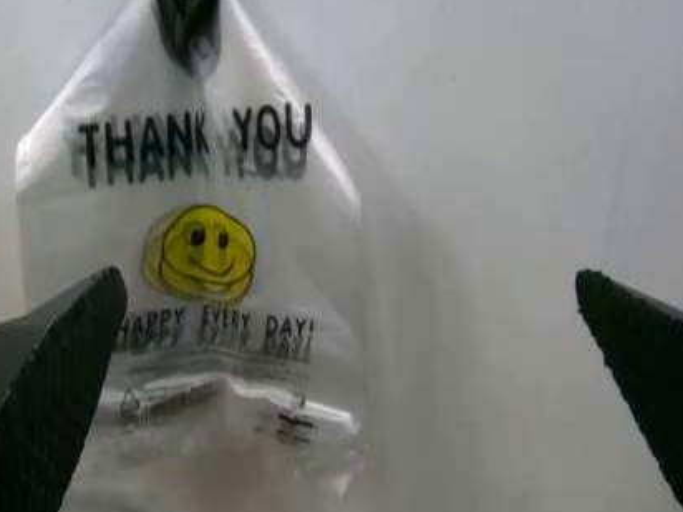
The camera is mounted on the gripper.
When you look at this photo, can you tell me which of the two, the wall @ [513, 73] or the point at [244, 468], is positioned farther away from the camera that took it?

I'd go with the point at [244, 468].

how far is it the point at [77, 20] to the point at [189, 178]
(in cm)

Just about 16.0 cm.

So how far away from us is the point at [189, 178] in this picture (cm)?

51.9 cm or so.

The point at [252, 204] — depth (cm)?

Around 49.3 cm.

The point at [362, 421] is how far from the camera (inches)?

The point at [362, 421] sits about 19.2 in away.

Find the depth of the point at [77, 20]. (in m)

It's 0.509 m away.

